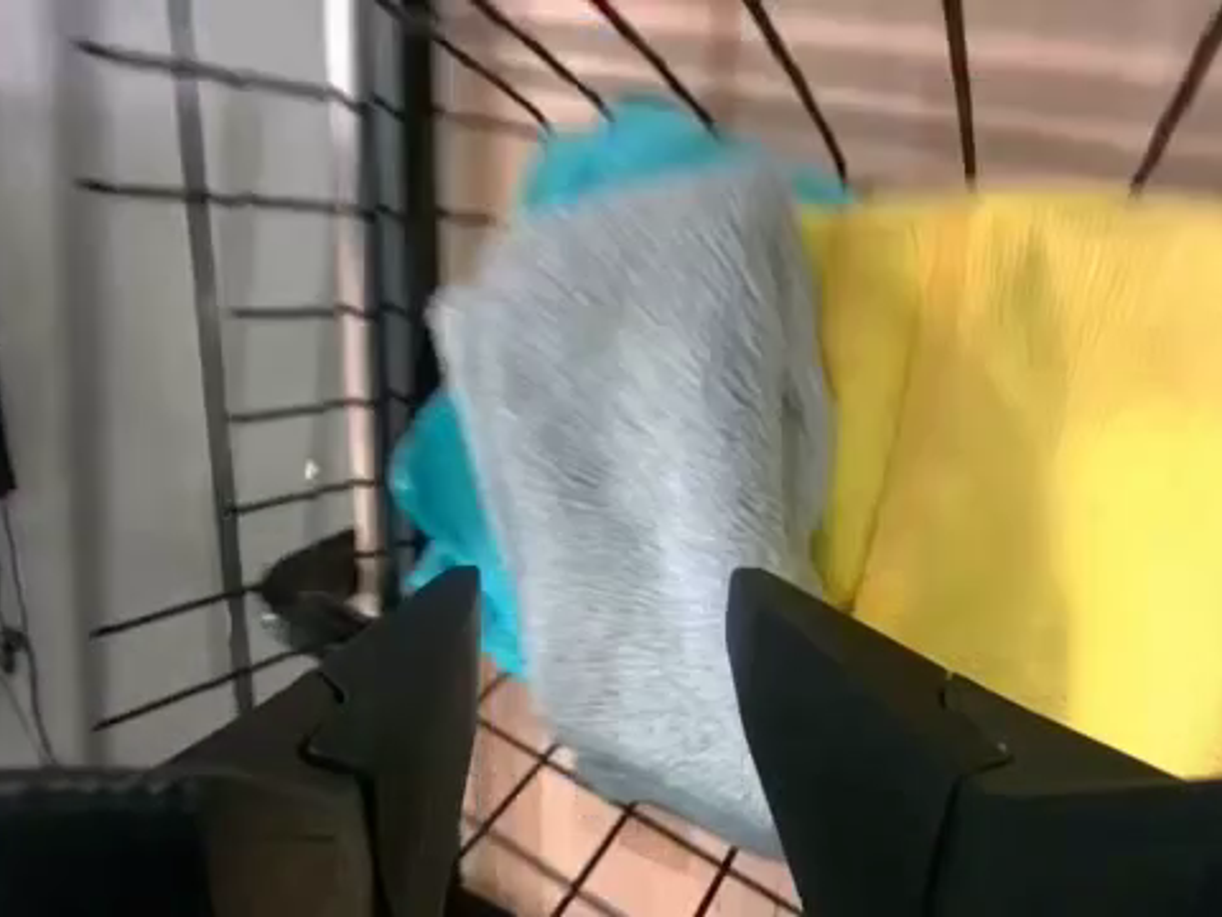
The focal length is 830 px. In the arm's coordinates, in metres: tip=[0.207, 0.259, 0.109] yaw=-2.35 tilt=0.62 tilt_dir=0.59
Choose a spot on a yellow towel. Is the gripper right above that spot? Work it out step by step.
Yellow towel: at (1070, 459)
Where the gripper would land: (808, 486)
Gap right in the image ≈ 0.045 m
Gap up in the image ≈ 0.008 m
Image right, in the arm's axes = (cos(yaw), sin(yaw)) = (cos(-2.35), sin(-2.35)) = (-0.703, -0.711)
Image up, in the arm's axes = (-sin(yaw), cos(yaw)) = (0.711, -0.703)
Move = gap right × image right + gap up × image up = 0.045 × (-0.703, -0.711) + 0.008 × (0.711, -0.703) = (-0.026, -0.038) m
Goal = tip + move = (0.207, 0.259) + (-0.026, -0.038) = (0.181, 0.221) m
Length of the move = √((-0.026)² + (-0.038)²) = 0.046 m
Lined up (within 0.02 m)? 0.046 ≥ 0.02, so no
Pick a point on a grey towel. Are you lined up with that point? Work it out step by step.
Grey towel: at (653, 485)
Where the gripper would land: (808, 486)
Gap right in the image ≈ -0.025 m
Gap up in the image ≈ 0.002 m
Image right, in the arm's axes = (cos(yaw), sin(yaw)) = (cos(-2.35), sin(-2.35)) = (-0.703, -0.711)
Image up, in the arm's axes = (-sin(yaw), cos(yaw)) = (0.711, -0.703)
Move = gap right × image right + gap up × image up = -0.025 × (-0.703, -0.711) + 0.002 × (0.711, -0.703) = (0.019, 0.016) m
Goal = tip + move = (0.207, 0.259) + (0.019, 0.016) = (0.226, 0.275) m
Length of the move = √(0.019² + 0.016²) = 0.025 m
Lined up (within 0.02 m)? 0.025 ≥ 0.02, so no
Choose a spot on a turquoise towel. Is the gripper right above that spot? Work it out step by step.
Turquoise towel: at (462, 510)
Where the gripper would land: (808, 486)
Gap right in the image ≈ -0.093 m
Gap up in the image ≈ -0.021 m
Image right, in the arm's axes = (cos(yaw), sin(yaw)) = (cos(-2.35), sin(-2.35)) = (-0.703, -0.711)
Image up, in the arm's axes = (-sin(yaw), cos(yaw)) = (0.711, -0.703)
Move = gap right × image right + gap up × image up = -0.093 × (-0.703, -0.711) + (-0.021) × (0.711, -0.703) = (0.050, 0.081) m
Goal = tip + move = (0.207, 0.259) + (0.050, 0.081) = (0.257, 0.340) m
Length of the move = √(0.050² + 0.081²) = 0.095 m
Lined up (within 0.02 m)? 0.095 ≥ 0.02, so no
